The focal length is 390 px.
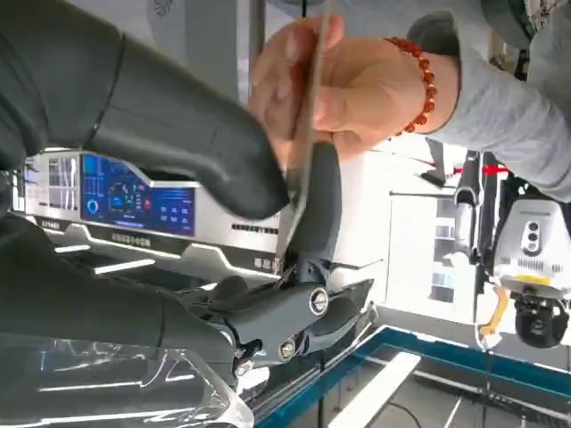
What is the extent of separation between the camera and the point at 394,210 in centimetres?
602.7

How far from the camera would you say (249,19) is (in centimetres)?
144.3

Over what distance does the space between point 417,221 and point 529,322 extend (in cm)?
427.6

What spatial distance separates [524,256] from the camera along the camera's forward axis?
1.53m

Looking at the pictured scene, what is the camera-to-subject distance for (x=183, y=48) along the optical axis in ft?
3.49

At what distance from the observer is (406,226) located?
592.0 centimetres

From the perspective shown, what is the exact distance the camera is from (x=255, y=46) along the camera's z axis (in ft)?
4.80

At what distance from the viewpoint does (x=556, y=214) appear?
4.822 feet

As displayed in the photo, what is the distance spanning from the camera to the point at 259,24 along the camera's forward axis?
1.46 m

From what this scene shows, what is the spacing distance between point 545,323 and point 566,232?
1.373 feet

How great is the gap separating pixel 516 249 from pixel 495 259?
0.09 meters

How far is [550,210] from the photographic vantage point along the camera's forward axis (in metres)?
1.48

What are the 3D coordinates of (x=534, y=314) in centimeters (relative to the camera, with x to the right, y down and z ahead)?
(105.2, 42.5, 163.1)

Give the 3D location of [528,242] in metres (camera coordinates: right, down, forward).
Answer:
(0.953, 0.114, 1.520)

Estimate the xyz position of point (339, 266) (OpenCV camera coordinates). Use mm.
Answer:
(748, 730, 5400)
